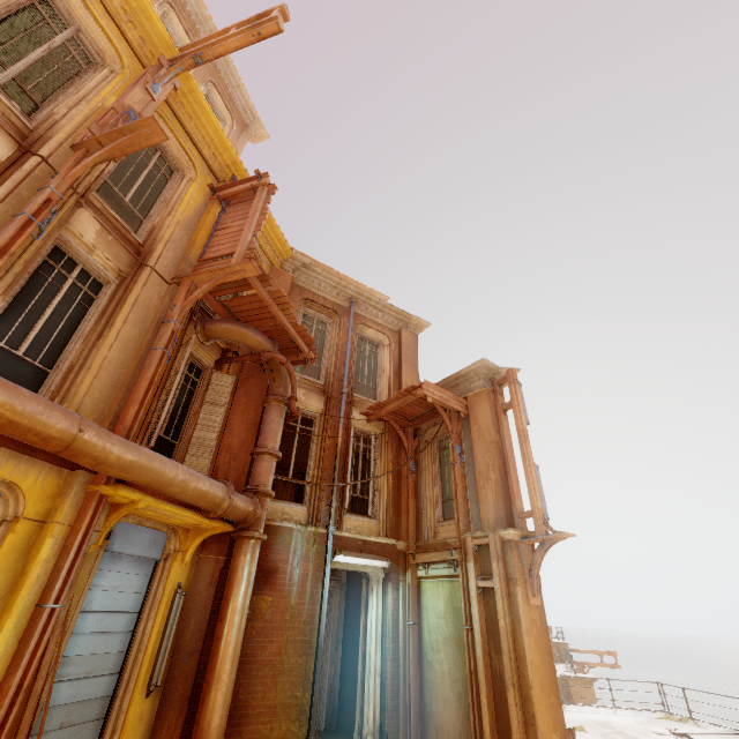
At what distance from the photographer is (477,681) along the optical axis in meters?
7.59

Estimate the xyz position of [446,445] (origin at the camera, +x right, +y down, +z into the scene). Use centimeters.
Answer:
(247, 243, 1189)

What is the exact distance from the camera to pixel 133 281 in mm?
7141

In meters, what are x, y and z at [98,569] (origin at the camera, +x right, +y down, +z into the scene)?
(-4.35, 3.22, 5.94)

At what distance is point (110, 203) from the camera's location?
722cm

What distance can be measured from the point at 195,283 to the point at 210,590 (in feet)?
20.9

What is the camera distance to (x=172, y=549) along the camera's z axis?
7.18 m

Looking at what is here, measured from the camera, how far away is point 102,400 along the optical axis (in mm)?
6141

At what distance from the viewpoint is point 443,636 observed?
8805mm

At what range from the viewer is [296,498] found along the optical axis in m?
17.7

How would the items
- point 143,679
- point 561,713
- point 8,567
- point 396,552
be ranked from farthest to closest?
point 396,552, point 561,713, point 143,679, point 8,567

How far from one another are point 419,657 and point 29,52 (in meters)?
14.4

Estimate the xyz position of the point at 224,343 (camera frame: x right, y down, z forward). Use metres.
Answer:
(-3.77, -0.68, 9.60)

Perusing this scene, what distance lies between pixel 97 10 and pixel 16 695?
10.9 m

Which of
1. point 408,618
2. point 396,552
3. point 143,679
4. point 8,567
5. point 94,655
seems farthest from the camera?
point 396,552

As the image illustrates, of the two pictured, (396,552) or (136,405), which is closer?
(136,405)

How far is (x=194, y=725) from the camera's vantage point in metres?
6.22

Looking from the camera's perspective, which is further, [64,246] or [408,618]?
[408,618]

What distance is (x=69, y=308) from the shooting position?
626cm

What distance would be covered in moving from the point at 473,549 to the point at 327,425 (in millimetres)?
5068

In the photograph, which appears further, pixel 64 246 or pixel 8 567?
pixel 64 246

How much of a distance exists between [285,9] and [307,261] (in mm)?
6308

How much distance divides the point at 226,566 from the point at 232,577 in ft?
2.17
